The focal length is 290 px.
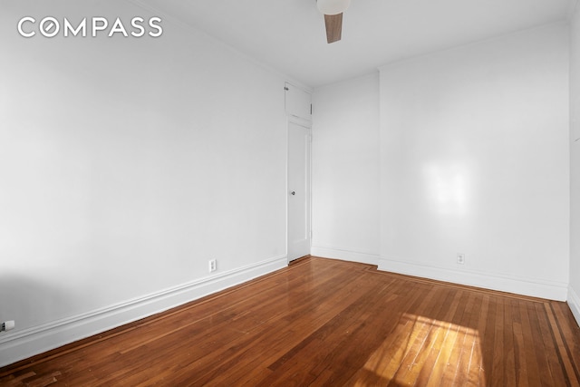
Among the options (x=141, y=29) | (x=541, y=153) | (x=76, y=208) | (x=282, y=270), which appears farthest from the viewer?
(x=282, y=270)

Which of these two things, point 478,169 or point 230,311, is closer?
point 230,311

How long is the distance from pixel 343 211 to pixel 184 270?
2.49 metres

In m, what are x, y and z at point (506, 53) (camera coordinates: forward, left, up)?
(3.09, -2.29, 1.49)

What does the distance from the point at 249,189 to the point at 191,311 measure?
148 centimetres

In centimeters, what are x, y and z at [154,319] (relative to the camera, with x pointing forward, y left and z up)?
(246, 115, -106)

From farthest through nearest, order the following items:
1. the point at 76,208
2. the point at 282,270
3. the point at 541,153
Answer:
the point at 282,270 → the point at 541,153 → the point at 76,208

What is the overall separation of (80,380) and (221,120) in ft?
7.98

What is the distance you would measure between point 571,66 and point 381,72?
1.88 metres

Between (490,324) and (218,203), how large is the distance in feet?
8.80

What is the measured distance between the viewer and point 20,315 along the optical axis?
6.03ft

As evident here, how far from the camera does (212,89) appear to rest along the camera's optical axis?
3070 mm

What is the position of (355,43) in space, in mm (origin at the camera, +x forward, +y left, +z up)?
(3260, -737, 1677)

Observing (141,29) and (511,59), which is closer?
(141,29)

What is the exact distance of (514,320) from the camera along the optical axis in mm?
2414

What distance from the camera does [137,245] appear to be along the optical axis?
8.00 ft

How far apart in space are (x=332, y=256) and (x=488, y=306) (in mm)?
2180

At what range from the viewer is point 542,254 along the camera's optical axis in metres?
2.92

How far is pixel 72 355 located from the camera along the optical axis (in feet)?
6.27

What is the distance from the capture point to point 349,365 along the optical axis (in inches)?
70.3

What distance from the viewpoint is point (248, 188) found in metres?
3.51

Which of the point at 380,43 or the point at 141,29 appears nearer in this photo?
the point at 141,29

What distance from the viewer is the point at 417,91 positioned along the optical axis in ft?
11.9
